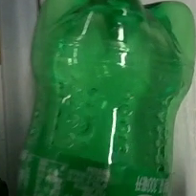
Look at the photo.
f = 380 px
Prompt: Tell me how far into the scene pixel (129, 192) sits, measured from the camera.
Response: 12.0 centimeters

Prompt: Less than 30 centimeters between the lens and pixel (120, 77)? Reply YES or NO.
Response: YES

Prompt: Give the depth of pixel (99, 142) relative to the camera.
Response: 12.1 centimeters

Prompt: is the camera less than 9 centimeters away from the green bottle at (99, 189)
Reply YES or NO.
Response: NO

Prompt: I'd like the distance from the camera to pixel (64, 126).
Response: 12.4 centimeters

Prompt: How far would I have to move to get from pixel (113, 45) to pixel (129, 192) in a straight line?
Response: 4.8 centimeters

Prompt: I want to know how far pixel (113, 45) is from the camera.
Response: 12.3 centimeters

